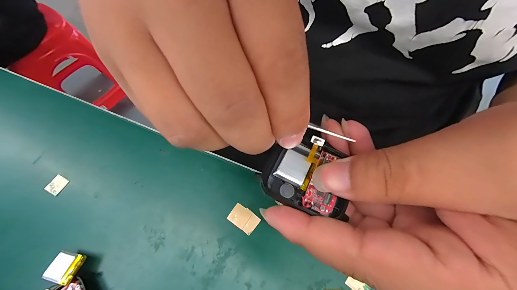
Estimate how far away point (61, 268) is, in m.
0.150
